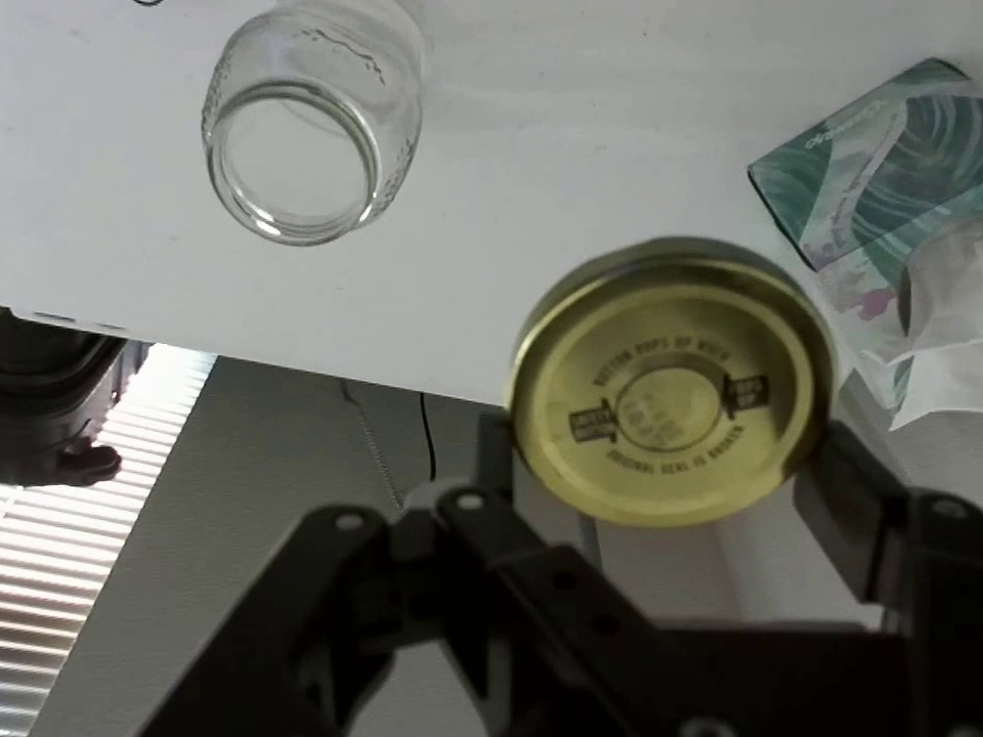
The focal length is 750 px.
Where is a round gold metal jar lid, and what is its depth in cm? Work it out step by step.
Position in the image: (671, 390)
Opposite edges: (512, 382), (830, 382)
Size in the image = 830 − 512 = 318 px
Actual size ≈ 6.3 cm
Depth = focal length × actual size ÷ size in the image = 750 × 6.3 ÷ 318 = 14.9 cm
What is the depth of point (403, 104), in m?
0.300
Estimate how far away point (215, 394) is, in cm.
100.8
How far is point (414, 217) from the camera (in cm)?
47.2
